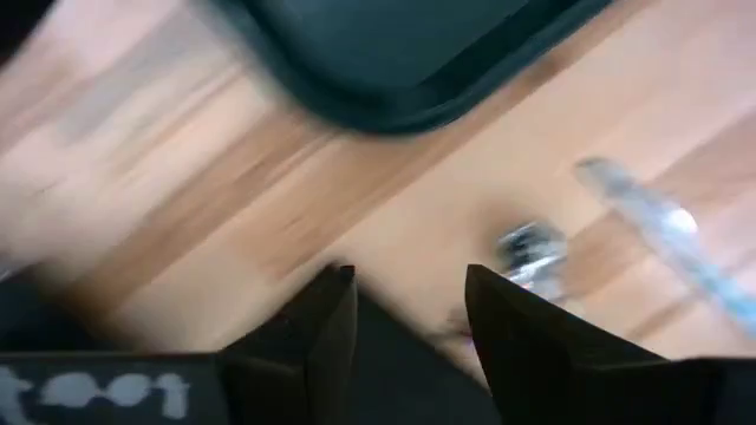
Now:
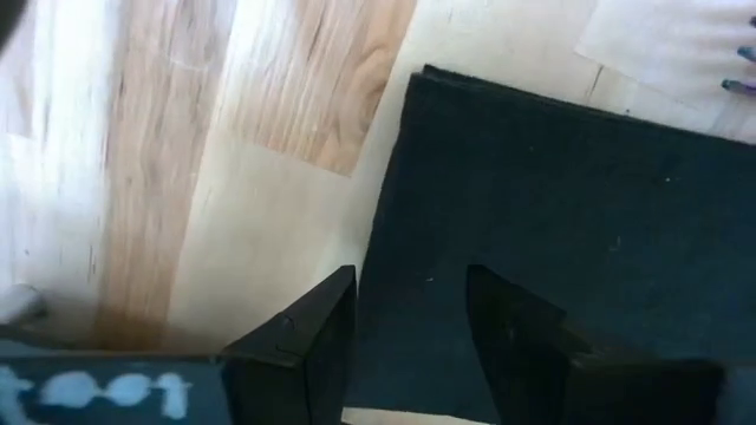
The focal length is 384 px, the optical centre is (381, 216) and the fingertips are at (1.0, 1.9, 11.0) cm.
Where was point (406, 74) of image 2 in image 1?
[324, 260]
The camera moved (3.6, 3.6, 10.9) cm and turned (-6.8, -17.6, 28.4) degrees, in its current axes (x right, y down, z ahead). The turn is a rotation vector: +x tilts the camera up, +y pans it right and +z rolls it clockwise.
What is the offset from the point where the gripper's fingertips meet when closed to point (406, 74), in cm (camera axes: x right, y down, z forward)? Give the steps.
In image 1: (324, 260)
Lens distortion: small
With the camera's turn undone = (324, 260) rotated by (6.8, 17.6, -28.4) degrees = (455, 209)
Disparity in y = 209 − 74 = 135 px
Pixels from centre = 209 − 216 = -7 px
Depth = (focal length × move down − pixels from centre × move ahead) ÷ disparity = (384 × 3.6 − (-7) × 10.9) ÷ 135 = (1382.4 − (-76.3)) ÷ 135 = 1458.7 ÷ 135 = 10.8 cm
Right of the camera = (x − centre x) × depth ÷ focal length = (406 − 381) × 10.8 ÷ 384 = 0.7 cm
Down from the camera = (y − centre y) × depth ÷ focal length = (74 − 216) × 10.8 ÷ 384 = -4.0 cm
From the fingertips = (right, down, depth) − fingertips = (0.7, -4.0, 10.8) − (1.0, 1.9, 11.0) = (-0.3, -5.9, -0.2) cm
If I closed now, would that point be between the fingertips? no
